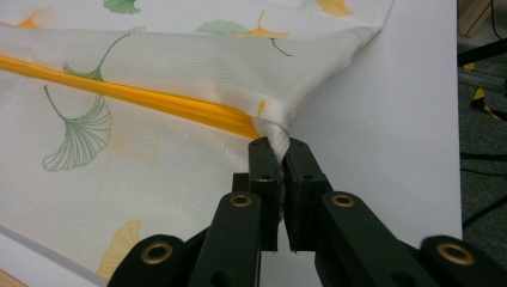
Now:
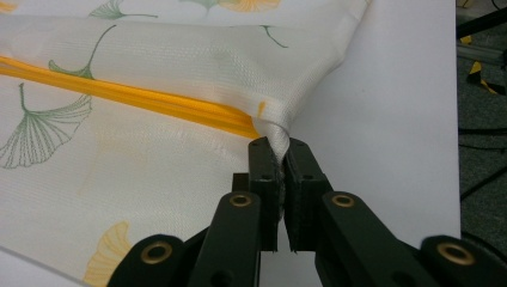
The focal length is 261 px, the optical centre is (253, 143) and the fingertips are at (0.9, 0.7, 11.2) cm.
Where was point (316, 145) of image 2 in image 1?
[323, 161]
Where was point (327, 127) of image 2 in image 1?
[335, 148]
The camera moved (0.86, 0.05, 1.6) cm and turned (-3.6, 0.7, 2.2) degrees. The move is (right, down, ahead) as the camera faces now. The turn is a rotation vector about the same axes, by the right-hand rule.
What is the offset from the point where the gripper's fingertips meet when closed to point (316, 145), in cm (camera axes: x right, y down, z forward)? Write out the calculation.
In image 1: (323, 161)
Lens distortion: small
Corrected for the turn = (323, 161) rotated by (3.6, -0.7, -2.2) degrees = (320, 142)
Parallax in x = 320 − 316 = 4 px, too small to triangulate
Estimated depth ≈ 16.0 cm
Right of the camera = (x − centre x) × depth / focal length = (316 − 253) × 16.0 / 261 = 3.9 cm
Down from the camera = (y − centre y) × depth / focal length = (145 − 143) × 16.0 / 261 = 0.1 cm
From the fingertips = (right, down, depth) − fingertips = (3.9, 0.1, 16.0) − (0.9, 0.7, 11.2) = (3.0, -0.6, 4.8) cm
Between the fingers? no
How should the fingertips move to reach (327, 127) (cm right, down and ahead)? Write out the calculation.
In image 1: (335, 148)
Lens distortion: small
Corrected for the turn = (335, 148) rotated by (3.6, -0.7, -2.2) degrees = (331, 129)
Parallax in x = 331 − 327 = 4 px, too small to triangulate
Estimated depth ≈ 16.7 cm
Right of the camera = (x − centre x) × depth / focal length = (327 − 253) × 16.7 / 261 = 4.7 cm
Down from the camera = (y − centre y) × depth / focal length = (127 − 143) × 16.7 / 261 = -1.0 cm
From the fingertips = (right, down, depth) − fingertips = (4.7, -1.0, 16.7) − (0.9, 0.7, 11.2) = (3.8, -1.7, 5.5) cm
Between the fingers? no
